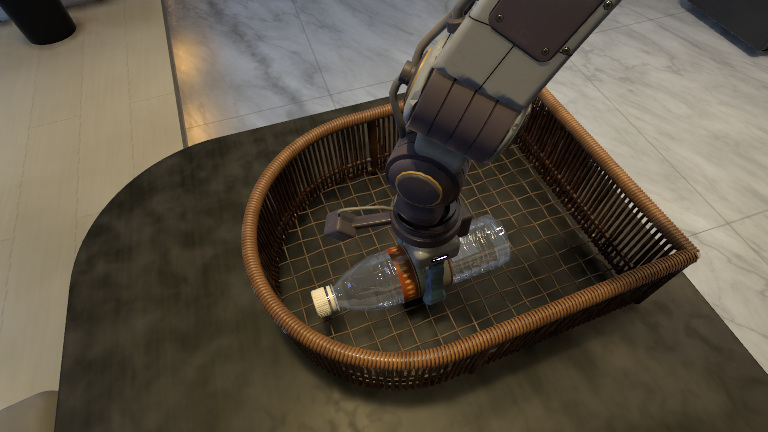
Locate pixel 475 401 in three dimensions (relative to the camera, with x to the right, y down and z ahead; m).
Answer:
(0.101, 0.205, 0.467)

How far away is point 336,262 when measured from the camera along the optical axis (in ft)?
1.869

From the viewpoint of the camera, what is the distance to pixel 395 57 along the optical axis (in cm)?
216.5

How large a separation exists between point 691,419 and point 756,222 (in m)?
1.522

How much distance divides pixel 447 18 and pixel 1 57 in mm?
2599

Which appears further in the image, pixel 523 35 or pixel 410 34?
pixel 410 34

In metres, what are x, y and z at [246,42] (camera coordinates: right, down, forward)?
(-0.737, -0.930, 2.270)

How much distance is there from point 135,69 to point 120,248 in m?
1.680

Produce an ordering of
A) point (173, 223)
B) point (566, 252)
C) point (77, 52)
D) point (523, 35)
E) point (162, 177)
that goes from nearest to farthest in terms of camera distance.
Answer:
1. point (523, 35)
2. point (566, 252)
3. point (173, 223)
4. point (162, 177)
5. point (77, 52)

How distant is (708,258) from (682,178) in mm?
363

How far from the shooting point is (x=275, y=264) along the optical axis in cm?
52.4

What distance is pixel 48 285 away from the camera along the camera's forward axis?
51.38 inches

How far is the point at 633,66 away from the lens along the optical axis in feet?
6.819

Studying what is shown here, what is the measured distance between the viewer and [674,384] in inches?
18.59

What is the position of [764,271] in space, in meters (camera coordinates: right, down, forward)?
(1.293, 0.189, 1.439)

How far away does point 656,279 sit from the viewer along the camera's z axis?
17.18 inches

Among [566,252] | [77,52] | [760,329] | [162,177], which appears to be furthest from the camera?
[77,52]

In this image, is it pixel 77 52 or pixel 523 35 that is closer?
pixel 523 35

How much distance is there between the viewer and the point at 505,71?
0.243 metres

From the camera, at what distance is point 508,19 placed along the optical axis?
0.735 ft

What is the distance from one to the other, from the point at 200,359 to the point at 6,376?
1.072 m

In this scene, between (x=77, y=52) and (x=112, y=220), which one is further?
(x=77, y=52)

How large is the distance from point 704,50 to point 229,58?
2418 millimetres
